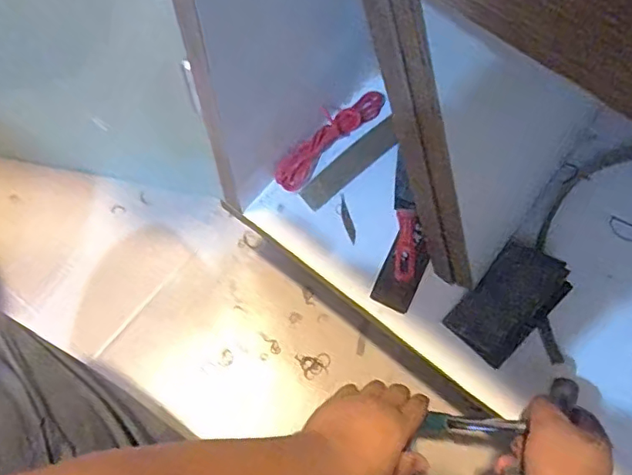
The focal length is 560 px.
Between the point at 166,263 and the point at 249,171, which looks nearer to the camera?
the point at 249,171

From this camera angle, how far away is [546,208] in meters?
0.603

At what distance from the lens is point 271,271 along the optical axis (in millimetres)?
748

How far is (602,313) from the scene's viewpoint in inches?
24.19

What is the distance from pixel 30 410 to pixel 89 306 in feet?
1.059

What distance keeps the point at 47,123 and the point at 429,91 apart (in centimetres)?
87.6

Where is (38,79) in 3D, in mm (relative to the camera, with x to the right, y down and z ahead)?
(-485, -275, 975)

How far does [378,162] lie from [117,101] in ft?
2.216

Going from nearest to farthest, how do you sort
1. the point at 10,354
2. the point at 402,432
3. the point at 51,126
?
the point at 10,354 < the point at 402,432 < the point at 51,126

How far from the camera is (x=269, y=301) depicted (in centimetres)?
73.8

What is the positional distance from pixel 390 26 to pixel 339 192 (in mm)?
281

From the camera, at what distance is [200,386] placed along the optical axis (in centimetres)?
70.1

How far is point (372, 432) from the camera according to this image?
502 mm

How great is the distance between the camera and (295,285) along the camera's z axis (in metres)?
0.744

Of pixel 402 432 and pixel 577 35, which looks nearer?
pixel 577 35

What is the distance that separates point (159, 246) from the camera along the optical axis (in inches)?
29.71

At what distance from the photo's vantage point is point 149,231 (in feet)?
2.496

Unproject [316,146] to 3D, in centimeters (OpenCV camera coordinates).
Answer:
(0.0, -9.8, 59.8)

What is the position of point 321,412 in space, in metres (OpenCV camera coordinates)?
(0.005, 0.163, 0.520)

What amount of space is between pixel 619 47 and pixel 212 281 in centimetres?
62.7

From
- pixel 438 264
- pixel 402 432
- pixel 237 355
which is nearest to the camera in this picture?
pixel 402 432

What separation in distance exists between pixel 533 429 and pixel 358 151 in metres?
0.323

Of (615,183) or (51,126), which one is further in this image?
(51,126)
